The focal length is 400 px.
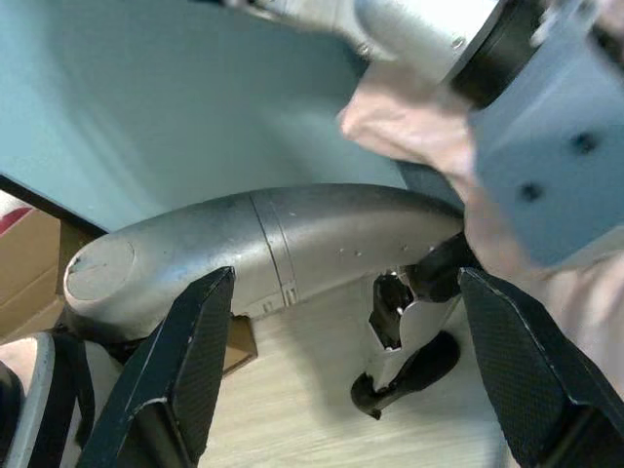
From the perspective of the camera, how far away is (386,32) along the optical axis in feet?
0.511

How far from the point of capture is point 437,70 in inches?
6.31

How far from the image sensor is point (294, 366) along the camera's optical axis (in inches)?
35.39

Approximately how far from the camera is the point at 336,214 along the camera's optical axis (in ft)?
0.954

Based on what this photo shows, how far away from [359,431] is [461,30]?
0.709m

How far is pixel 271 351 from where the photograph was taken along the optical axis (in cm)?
96.3

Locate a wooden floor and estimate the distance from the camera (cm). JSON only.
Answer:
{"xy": [312, 430], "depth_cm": 77.9}

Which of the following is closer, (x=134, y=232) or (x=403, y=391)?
(x=134, y=232)

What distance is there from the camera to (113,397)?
2.70 inches

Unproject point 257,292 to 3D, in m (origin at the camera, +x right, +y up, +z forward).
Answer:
(-0.039, -0.043, 0.285)

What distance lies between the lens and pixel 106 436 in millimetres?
63

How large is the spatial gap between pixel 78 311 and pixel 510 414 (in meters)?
0.240

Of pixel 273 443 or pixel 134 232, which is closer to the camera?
pixel 134 232

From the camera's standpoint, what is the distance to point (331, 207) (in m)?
0.292

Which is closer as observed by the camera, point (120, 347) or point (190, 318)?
point (190, 318)

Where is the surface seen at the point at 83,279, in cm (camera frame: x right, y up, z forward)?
(-14.1, -2.9, 24.5)

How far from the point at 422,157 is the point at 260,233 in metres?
0.115

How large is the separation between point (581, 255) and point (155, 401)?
0.124 meters
